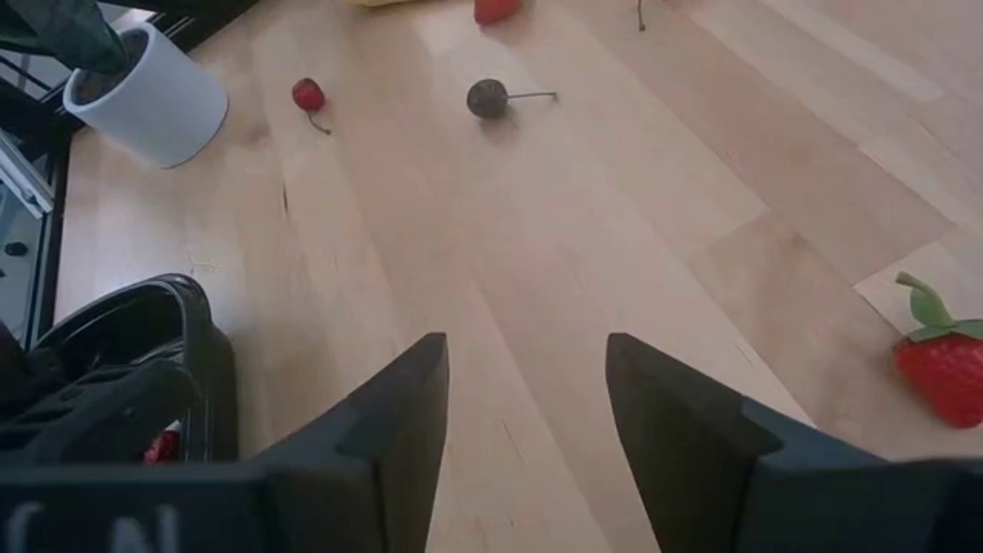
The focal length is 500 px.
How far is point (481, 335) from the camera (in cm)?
25.9
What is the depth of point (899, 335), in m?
0.194
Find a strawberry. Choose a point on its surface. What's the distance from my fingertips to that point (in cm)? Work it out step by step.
Where the fingertips would meet: at (538, 362), depth ≈ 10.9 cm
Strawberry: at (945, 364), depth ≈ 16.6 cm
Forward = object depth − fingertip depth = 16.6 − 10.9 = 5.7 cm
Right of the fingertips ≈ 14.3 cm
Down from the fingertips ≈ 1.1 cm
Distance = √(forward² + right² + down²) = √(5.7² + 14.3² + 1.1²) = 15.4 cm
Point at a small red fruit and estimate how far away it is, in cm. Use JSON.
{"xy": [309, 94], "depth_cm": 38.3}
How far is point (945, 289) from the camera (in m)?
0.195
